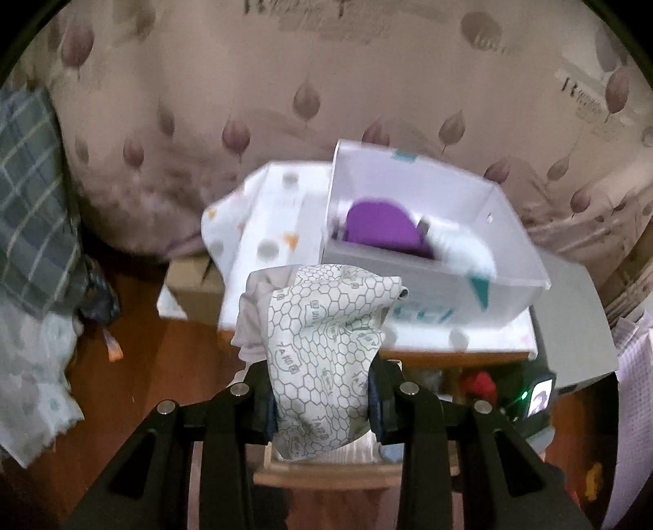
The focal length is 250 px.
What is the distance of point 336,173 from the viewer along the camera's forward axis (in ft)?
1.267

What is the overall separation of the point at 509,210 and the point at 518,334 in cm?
19.9

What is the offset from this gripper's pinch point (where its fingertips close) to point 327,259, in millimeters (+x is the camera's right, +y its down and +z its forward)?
(2, -50, 94)

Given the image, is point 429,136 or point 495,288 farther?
point 429,136

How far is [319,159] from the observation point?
513 mm

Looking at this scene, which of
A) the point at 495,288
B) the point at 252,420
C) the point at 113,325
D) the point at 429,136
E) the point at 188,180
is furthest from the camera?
the point at 113,325

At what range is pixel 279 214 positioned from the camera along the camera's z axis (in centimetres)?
39.0

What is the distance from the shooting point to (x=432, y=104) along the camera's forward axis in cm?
36.3

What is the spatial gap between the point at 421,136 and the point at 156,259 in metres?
0.784

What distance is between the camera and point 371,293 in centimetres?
10.4

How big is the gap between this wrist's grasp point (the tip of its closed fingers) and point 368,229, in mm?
185

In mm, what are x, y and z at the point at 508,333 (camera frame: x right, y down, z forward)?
(280, 87, 303)

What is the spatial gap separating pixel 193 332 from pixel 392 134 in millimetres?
806

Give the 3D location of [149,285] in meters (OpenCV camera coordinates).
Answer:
(-0.696, 0.036, 0.815)

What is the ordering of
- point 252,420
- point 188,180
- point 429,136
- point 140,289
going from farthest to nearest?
point 140,289 > point 188,180 > point 429,136 > point 252,420

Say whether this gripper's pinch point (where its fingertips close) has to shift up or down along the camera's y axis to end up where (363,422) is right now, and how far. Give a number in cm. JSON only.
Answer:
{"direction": "down", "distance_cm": 2.7}

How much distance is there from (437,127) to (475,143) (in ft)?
0.309

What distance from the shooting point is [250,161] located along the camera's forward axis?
0.501 metres

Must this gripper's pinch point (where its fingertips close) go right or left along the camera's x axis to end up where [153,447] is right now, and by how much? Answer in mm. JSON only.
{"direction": "left", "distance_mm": 53}

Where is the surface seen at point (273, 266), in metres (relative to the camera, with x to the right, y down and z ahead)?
(-0.069, -0.014, 0.329)

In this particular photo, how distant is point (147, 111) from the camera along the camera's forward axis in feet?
1.114

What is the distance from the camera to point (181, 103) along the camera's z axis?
0.342 metres

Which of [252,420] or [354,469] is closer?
[252,420]

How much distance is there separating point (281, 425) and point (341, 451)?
39.5 centimetres

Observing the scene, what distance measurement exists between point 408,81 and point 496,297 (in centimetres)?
39.0

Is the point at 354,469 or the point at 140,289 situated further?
the point at 140,289

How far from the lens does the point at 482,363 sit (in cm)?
29.1
